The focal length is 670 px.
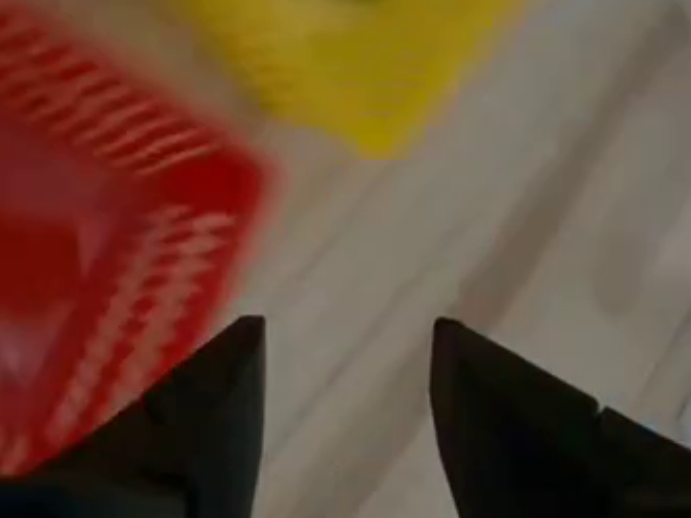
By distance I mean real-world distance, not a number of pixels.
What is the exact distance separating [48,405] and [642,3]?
1.108 ft

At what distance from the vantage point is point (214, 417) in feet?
0.232

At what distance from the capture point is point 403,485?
0.288m

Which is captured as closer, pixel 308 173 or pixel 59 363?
pixel 59 363

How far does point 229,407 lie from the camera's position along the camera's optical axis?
0.243ft

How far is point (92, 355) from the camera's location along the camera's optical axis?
0.206 meters

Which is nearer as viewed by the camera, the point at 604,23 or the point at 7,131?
the point at 7,131

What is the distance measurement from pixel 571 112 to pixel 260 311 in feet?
0.613

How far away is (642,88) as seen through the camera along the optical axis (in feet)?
1.176

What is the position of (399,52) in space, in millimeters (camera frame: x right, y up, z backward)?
(17, 66, -214)

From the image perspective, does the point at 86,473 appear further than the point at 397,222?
No

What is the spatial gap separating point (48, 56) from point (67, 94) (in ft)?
0.039

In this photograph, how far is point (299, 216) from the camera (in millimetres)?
247

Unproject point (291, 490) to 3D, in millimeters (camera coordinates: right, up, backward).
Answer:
(-21, -87, -255)

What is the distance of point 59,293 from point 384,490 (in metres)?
0.157

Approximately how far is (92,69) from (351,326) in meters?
0.133

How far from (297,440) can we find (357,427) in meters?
0.028

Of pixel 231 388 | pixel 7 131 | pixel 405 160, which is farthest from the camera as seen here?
pixel 405 160

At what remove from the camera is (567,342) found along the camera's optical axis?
0.340 meters

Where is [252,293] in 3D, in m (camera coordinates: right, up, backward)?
(-0.034, -0.012, -0.238)

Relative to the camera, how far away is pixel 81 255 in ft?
0.660

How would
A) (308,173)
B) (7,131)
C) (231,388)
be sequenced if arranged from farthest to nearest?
1. (308,173)
2. (7,131)
3. (231,388)

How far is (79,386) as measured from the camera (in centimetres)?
20.4
